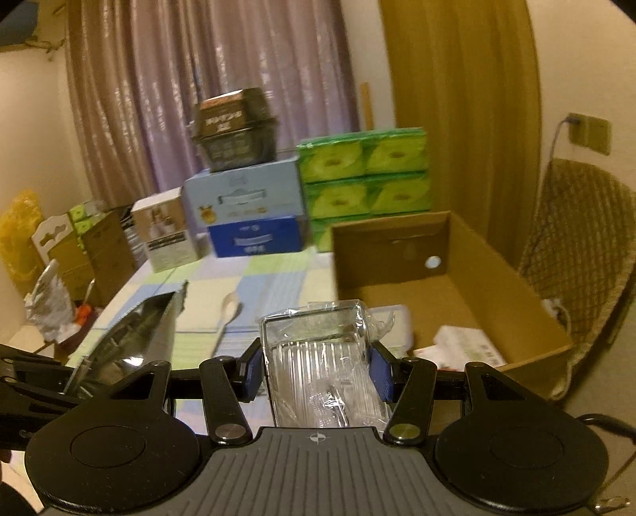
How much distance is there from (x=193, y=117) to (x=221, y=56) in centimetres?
107.9

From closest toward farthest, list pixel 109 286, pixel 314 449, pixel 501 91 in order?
pixel 314 449, pixel 501 91, pixel 109 286

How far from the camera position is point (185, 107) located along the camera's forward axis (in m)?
1.36

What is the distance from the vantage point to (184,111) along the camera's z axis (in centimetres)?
137.0

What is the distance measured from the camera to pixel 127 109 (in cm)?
131.7

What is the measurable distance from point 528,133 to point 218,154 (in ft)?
2.94

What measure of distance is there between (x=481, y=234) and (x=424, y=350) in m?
0.69

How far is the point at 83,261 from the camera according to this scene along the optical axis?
103.9 cm

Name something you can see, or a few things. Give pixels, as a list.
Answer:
- clear plastic packet [318, 357]

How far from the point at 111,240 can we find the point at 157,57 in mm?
1082

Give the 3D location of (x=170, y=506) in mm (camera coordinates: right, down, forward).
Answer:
(-24, 38, 33)

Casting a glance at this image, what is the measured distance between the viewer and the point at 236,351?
448 millimetres

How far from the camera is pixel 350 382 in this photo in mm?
125

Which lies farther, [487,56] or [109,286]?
[109,286]

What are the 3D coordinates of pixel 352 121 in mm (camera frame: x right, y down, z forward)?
(188, -803, 1404)

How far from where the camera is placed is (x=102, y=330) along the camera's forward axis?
529 millimetres

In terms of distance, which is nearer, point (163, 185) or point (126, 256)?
point (126, 256)

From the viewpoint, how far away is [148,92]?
128.9cm
